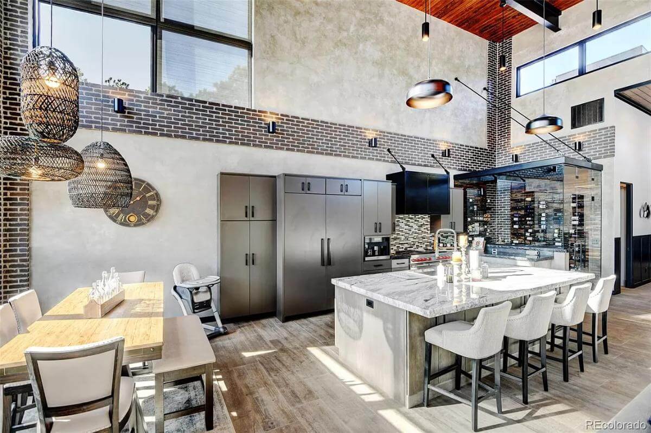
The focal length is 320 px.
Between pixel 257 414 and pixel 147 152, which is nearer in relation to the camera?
pixel 257 414

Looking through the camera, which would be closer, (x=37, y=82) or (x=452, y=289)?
(x=37, y=82)

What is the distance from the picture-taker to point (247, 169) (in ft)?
17.1

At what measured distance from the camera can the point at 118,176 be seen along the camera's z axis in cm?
288

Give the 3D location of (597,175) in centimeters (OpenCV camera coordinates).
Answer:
(552, -84, 640)

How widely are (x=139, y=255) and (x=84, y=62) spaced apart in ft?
8.93

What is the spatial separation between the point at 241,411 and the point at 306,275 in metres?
2.61

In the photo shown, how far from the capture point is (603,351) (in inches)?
146

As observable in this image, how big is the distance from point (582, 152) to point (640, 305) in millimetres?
3207

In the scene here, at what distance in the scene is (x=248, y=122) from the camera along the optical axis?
17.2 feet

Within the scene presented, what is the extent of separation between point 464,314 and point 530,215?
4950mm

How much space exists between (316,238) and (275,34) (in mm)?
3590

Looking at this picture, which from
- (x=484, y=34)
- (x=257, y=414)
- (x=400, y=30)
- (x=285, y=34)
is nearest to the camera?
(x=257, y=414)

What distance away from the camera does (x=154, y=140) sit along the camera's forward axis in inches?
180

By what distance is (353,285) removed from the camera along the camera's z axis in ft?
10.3

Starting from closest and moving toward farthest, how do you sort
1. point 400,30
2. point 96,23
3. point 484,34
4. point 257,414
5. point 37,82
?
1. point 37,82
2. point 257,414
3. point 96,23
4. point 400,30
5. point 484,34

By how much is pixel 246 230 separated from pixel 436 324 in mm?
3162

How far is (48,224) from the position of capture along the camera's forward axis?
4.01 metres

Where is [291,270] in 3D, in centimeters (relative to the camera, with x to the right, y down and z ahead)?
(-54, 85, 496)

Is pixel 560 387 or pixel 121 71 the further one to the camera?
pixel 121 71

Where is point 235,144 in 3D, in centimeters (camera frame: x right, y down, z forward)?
(-147, -117, 514)

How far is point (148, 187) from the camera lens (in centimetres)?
451

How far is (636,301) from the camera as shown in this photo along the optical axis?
5.98 meters
